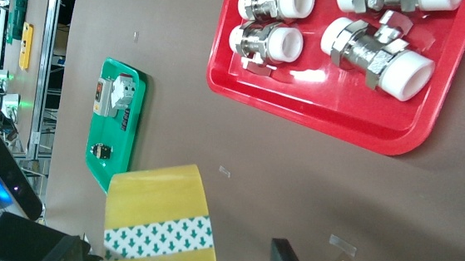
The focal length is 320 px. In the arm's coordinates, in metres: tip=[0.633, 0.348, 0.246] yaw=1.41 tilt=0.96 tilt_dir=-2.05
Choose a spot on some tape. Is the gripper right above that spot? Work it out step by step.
Tape: at (160, 255)
Where the gripper would land: (179, 245)
Offset right in the image ≈ -0.004 m
Offset up in the image ≈ -0.005 m
Image right, in the arm's axes = (cos(yaw), sin(yaw)) = (cos(1.41), sin(1.41)) = (0.160, 0.987)
Image up, in the arm's axes = (-sin(yaw), cos(yaw)) = (-0.987, 0.160)
Move = offset right × image right + offset up × image up = -0.004 × (0.160, 0.987) + (-0.005) × (-0.987, 0.160) = (0.004, -0.005) m
Target = tip + move = (0.633, 0.348) + (0.004, -0.005) = (0.637, 0.343) m
Length of the move = √(0.004² + (-0.005)²) = 0.006 m
Lined up (within 0.02 m)? 0.006 < 0.02, so yes
